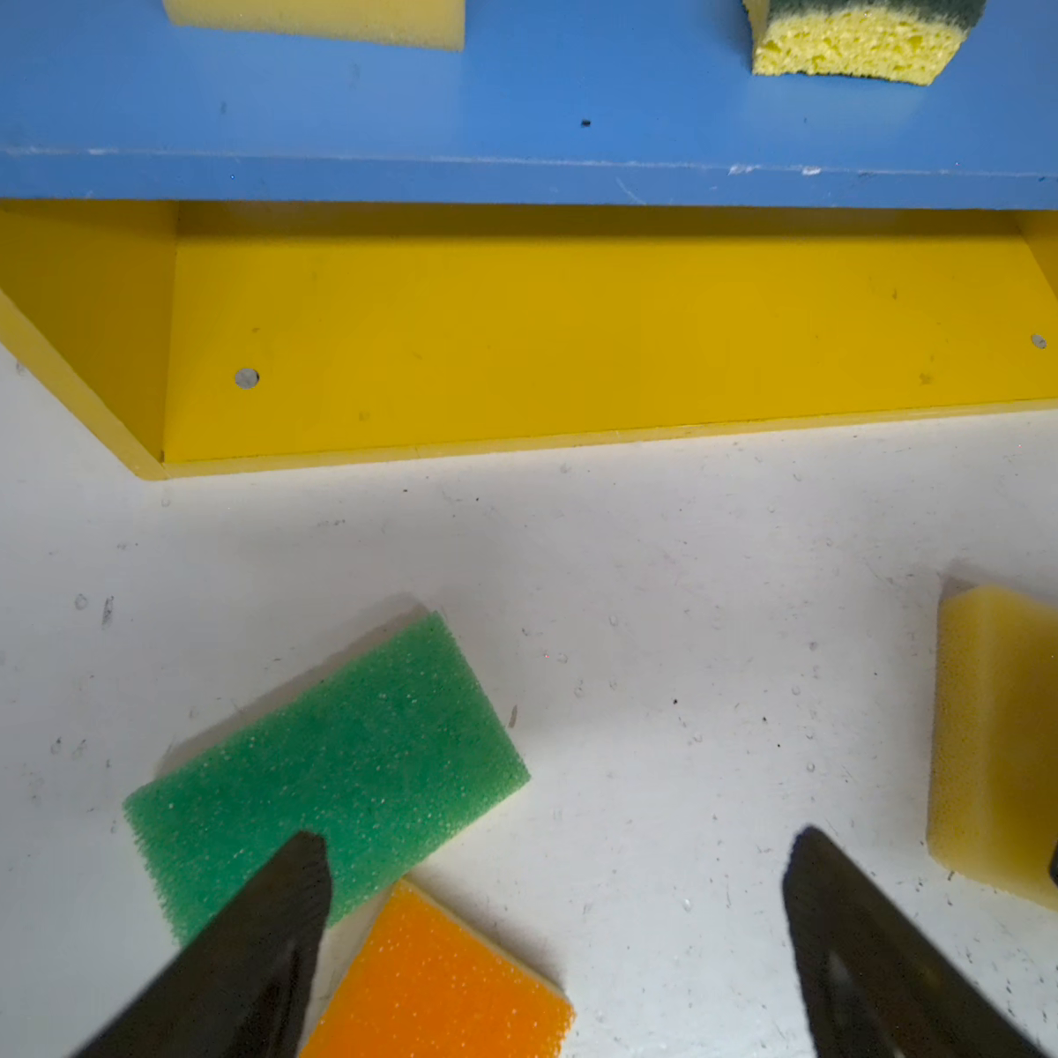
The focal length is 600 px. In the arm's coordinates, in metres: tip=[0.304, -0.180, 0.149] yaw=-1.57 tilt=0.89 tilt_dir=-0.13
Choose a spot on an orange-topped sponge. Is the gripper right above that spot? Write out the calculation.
Orange-topped sponge: at (435, 994)
Where the gripper would land: (484, 825)
Gap right in the picture ≈ -0.015 m
Gap up in the picture ≈ -0.043 m
Picture right, in the arm's axes = (cos(yaw), sin(yaw)) = (cos(-1.57), sin(-1.57)) = (0.001, -1.000)
Picture up, in the arm's axes = (-sin(yaw), cos(yaw)) = (1.000, 0.001)
Move = gap right * picture right + gap up * picture up = -0.015 * (0.001, -1.000) + (-0.043) * (1.000, 0.001) = (-0.043, 0.015) m
Target = tip + move = (0.304, -0.180) + (-0.043, 0.015) = (0.261, -0.165) m
Length of the move = sqrt((-0.043)^2 + 0.015^2) = 0.046 m
Lined up (within 0.02 m)? 0.046 >= 0.02, so no
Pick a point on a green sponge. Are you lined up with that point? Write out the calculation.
Green sponge: at (383, 762)
Where the gripper would land: (484, 825)
Gap right in the picture ≈ -0.037 m
Gap up in the picture ≈ 0.019 m
Picture right, in the arm's axes = (cos(yaw), sin(yaw)) = (cos(-1.57), sin(-1.57)) = (0.001, -1.000)
Picture up, in the arm's axes = (-sin(yaw), cos(yaw)) = (1.000, 0.001)
Move = gap right * picture right + gap up * picture up = -0.037 * (0.001, -1.000) + 0.019 * (1.000, 0.001) = (0.019, 0.037) m
Target = tip + move = (0.304, -0.180) + (0.019, 0.037) = (0.323, -0.143) m
Length of the move = sqrt(0.019^2 + 0.037^2) = 0.042 m
Lined up (within 0.02 m)? 0.042 >= 0.02, so no
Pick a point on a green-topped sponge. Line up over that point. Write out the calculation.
Green-topped sponge: at (865, 38)
Where the gripper would land: (484, 825)
Gap right in the picture ≈ 0.087 m
Gap up in the picture ≈ 0.191 m
Picture right, in the arm's axes = (cos(yaw), sin(yaw)) = (cos(-1.57), sin(-1.57)) = (0.001, -1.000)
Picture up, in the arm's axes = (-sin(yaw), cos(yaw)) = (1.000, 0.001)
Move = gap right * picture right + gap up * picture up = 0.087 * (0.001, -1.000) + 0.191 * (1.000, 0.001) = (0.191, -0.087) m
Target = tip + move = (0.304, -0.180) + (0.191, -0.087) = (0.495, -0.267) m
Length of the move = sqrt(0.191^2 + (-0.087)^2) = 0.210 m
Lined up to begin with (within 0.02 m)? 0.210 >= 0.02, so no
